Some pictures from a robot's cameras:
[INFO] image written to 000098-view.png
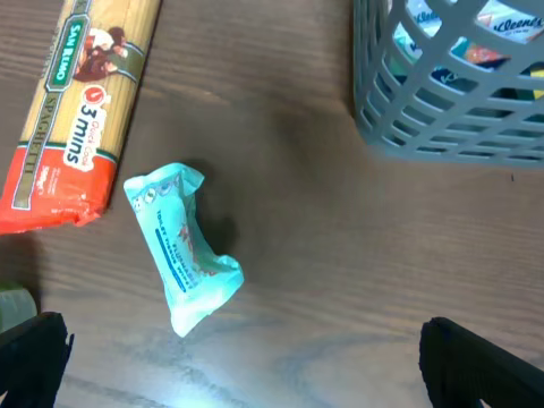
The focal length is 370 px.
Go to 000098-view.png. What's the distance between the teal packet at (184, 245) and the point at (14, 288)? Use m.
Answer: approximately 0.144 metres
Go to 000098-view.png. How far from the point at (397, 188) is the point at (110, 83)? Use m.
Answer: approximately 0.262 metres
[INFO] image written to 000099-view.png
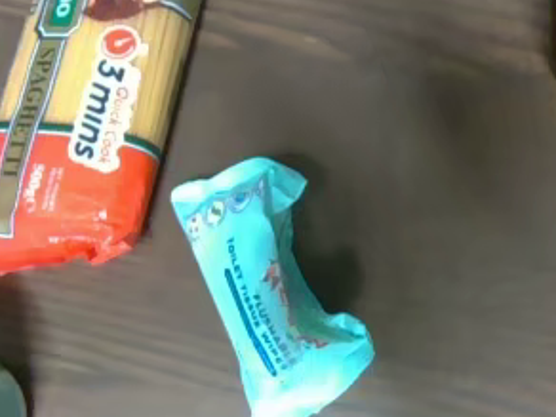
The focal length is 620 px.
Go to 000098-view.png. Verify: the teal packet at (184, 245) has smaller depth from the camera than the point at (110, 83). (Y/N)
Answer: Y
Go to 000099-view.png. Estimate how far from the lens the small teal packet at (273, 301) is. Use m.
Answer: approximately 0.249 metres
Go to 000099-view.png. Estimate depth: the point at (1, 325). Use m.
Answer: approximately 0.325 metres
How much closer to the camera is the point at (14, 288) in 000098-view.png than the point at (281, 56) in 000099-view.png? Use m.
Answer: 0.080 metres
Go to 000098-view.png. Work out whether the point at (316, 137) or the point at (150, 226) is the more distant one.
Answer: the point at (316, 137)
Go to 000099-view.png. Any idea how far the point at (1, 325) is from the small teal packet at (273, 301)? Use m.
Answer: approximately 0.155 metres
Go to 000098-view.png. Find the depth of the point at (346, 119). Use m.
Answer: approximately 0.341 metres
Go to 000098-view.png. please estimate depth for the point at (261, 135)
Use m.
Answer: approximately 0.332 metres
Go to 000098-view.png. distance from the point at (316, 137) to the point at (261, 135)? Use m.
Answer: approximately 0.050 metres
